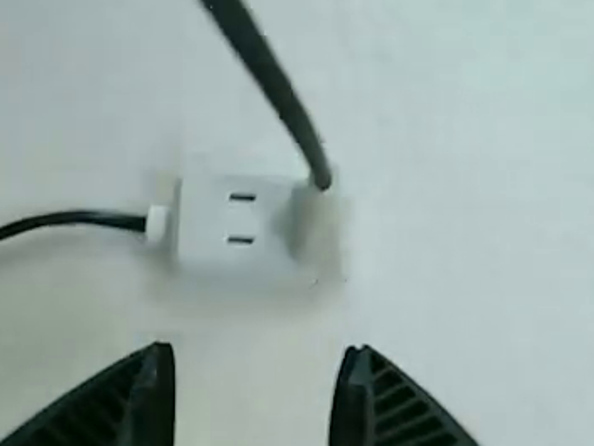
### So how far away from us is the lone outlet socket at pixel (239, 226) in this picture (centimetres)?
20.4 cm.

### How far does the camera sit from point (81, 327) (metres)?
0.207 m.

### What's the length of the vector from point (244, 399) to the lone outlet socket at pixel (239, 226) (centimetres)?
4.8 cm.

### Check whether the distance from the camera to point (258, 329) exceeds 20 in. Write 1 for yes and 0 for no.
0

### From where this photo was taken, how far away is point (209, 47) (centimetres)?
23.4 cm.

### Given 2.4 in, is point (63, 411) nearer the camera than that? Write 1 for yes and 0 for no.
0

